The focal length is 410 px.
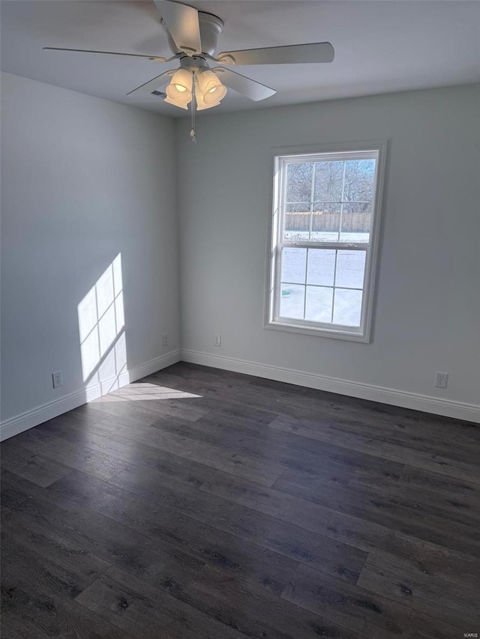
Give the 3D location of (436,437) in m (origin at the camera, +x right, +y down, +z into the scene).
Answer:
(1.48, 0.89, 3.12)

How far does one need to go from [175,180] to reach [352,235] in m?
1.93

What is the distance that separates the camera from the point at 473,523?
7.34 ft

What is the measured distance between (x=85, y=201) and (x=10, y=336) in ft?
4.05

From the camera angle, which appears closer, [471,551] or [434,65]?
[471,551]

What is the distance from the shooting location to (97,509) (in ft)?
7.55

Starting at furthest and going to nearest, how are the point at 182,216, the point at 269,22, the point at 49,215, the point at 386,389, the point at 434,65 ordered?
1. the point at 182,216
2. the point at 386,389
3. the point at 49,215
4. the point at 434,65
5. the point at 269,22

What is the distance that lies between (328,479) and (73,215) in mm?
2725

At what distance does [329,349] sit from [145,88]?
262cm

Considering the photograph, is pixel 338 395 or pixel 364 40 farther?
pixel 338 395

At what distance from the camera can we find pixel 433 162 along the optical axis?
10.4 ft

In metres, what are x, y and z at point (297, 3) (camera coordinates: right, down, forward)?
(0.25, -1.38, 1.80)

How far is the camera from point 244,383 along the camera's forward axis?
4.10 m

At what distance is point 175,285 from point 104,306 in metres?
1.03

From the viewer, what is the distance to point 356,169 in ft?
11.7

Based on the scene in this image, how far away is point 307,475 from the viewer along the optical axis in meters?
2.65

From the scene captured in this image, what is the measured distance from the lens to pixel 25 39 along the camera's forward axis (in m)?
2.19

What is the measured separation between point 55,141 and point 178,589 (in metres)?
3.03

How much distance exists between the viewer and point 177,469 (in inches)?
106

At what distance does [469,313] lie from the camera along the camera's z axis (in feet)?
10.6

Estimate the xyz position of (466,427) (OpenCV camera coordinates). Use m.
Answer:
(1.79, 0.86, 3.28)

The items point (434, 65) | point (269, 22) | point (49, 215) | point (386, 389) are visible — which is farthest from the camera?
point (386, 389)

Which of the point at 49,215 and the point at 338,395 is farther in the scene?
the point at 338,395
